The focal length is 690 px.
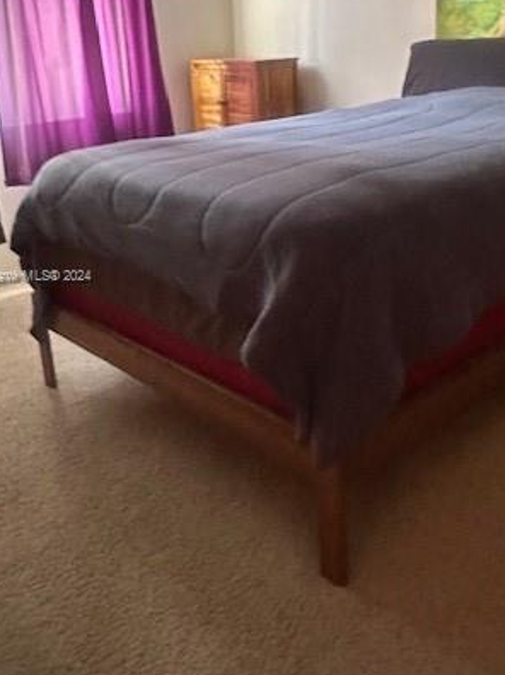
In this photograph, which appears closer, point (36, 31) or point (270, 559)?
point (270, 559)

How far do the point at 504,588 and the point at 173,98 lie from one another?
330 centimetres

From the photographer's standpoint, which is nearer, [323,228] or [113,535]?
[323,228]

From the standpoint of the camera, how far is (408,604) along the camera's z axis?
4.80 feet

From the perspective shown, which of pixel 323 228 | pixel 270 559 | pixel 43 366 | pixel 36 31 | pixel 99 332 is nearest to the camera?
pixel 323 228

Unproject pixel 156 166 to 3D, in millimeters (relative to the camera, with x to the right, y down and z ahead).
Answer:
(-248, -443, 1784)

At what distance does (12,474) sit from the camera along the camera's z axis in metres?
2.01

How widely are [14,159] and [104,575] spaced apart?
2369 mm

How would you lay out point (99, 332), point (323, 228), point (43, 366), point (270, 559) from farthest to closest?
point (43, 366)
point (99, 332)
point (270, 559)
point (323, 228)

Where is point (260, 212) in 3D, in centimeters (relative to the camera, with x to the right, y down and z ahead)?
(2, -26, 142)

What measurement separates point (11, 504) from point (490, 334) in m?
1.33

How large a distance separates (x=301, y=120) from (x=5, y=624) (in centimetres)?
177

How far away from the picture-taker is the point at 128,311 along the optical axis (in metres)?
1.95

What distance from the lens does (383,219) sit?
140cm

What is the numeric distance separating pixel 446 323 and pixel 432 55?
186 cm

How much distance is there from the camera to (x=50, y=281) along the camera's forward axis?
7.30 feet

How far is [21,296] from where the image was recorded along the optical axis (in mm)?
3372

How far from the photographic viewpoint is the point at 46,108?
11.1 ft

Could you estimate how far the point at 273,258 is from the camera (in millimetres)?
1367

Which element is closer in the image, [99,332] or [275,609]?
[275,609]

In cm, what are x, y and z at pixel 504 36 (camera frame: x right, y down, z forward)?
(106, -127, 276)

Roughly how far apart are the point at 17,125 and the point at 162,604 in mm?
2566

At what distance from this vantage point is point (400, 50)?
10.7 feet
